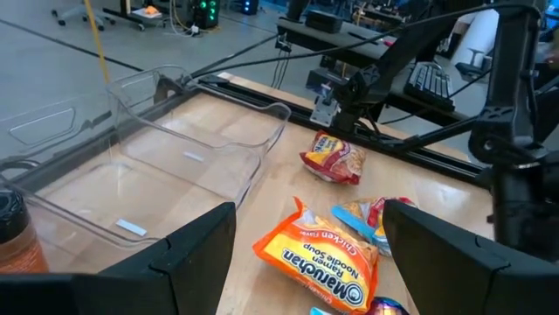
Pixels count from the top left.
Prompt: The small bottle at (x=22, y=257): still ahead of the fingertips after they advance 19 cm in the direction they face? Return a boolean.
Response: False

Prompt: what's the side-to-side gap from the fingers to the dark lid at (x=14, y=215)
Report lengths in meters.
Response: Left: 0.213 m

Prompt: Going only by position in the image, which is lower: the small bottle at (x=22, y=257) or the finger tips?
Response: The small bottle at (x=22, y=257)

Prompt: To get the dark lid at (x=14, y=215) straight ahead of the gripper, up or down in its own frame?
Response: Down

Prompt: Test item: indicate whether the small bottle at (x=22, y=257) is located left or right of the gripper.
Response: Left

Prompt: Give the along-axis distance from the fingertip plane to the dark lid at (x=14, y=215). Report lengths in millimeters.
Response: About 88 mm

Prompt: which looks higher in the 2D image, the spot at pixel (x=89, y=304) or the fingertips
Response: The fingertips

